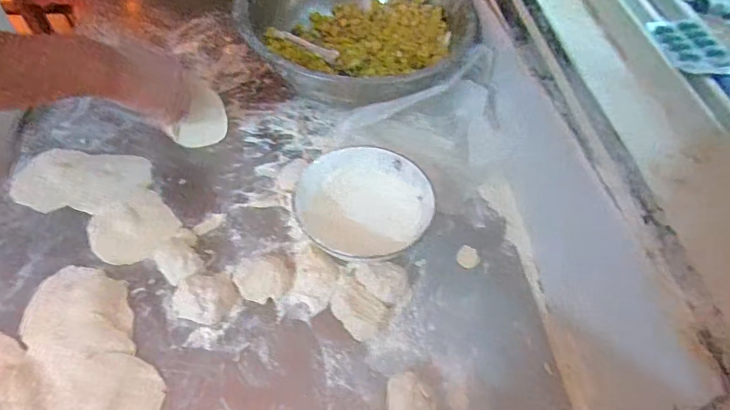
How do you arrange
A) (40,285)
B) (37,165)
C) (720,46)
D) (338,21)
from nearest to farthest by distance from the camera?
(720,46) < (40,285) < (37,165) < (338,21)

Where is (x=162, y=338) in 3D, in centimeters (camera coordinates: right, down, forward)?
(-22.7, 15.0, 52.1)

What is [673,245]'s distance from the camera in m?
0.390

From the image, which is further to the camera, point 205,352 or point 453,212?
point 453,212

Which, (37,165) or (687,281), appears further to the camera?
(37,165)

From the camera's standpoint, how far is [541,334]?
54.8cm

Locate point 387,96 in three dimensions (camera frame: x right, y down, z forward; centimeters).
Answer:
(3.4, -16.4, 70.4)

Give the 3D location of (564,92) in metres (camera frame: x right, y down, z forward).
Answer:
(0.235, -0.133, 0.546)

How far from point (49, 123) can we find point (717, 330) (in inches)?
35.05

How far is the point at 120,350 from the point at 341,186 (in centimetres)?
32.6

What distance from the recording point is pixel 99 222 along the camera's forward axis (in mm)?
605

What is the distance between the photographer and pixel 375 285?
552mm

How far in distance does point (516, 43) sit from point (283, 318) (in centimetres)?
49.7

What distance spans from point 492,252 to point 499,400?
19.1cm

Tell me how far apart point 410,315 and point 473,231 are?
159mm

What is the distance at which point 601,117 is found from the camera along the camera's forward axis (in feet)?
1.591

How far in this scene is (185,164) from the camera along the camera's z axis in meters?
0.682

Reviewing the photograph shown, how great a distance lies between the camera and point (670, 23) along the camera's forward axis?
50.6cm

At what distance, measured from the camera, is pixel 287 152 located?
0.710 m

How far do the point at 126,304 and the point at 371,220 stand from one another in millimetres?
314

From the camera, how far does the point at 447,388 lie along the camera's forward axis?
49.8 cm

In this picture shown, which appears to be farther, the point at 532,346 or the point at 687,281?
the point at 532,346

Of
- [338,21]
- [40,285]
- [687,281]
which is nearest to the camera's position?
[687,281]
